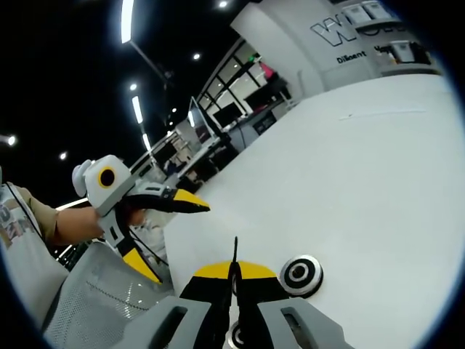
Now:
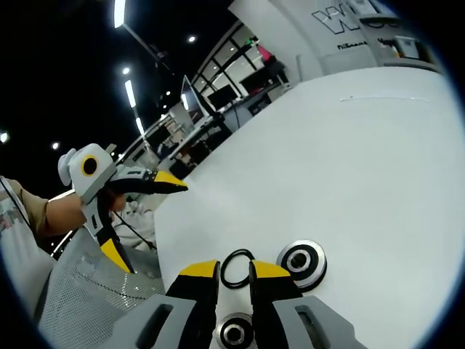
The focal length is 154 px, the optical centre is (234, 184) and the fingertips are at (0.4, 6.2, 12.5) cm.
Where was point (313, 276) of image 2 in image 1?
[309, 285]
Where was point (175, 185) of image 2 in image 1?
[196, 205]
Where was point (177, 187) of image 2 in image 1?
[198, 207]
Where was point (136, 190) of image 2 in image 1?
[154, 207]
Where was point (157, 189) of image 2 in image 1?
[176, 207]
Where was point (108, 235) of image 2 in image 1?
[131, 246]
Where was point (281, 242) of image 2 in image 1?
[284, 257]
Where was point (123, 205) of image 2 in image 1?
[141, 220]
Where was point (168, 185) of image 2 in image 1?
[189, 205]
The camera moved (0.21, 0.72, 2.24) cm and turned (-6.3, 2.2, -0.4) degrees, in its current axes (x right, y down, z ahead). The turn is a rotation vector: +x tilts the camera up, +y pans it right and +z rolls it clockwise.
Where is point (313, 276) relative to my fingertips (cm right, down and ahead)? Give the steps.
Same point in image 1: (309, 285)
Lens distortion: too large to triangulate
Depth ≈ 8.8 cm
Right of the camera ≈ 5.9 cm
Down from the camera ≈ 6.9 cm
From the fingertips = (right, down, depth) - fingertips = (5.9, 6.9, 8.8) - (0.4, 6.2, 12.5) = (5.5, 0.7, -3.7) cm
Between the fingers? no
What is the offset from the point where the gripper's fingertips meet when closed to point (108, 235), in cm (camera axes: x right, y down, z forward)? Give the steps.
Same point in image 1: (131, 246)
Lens distortion: too large to triangulate
Depth ≈ 13.1 cm
Right of the camera ≈ -15.1 cm
Down from the camera ≈ 6.1 cm
From the fingertips = (right, down, depth) - fingertips = (-15.1, 6.1, 13.1) - (0.4, 6.2, 12.5) = (-15.5, -0.1, 0.6) cm
Between the fingers? no
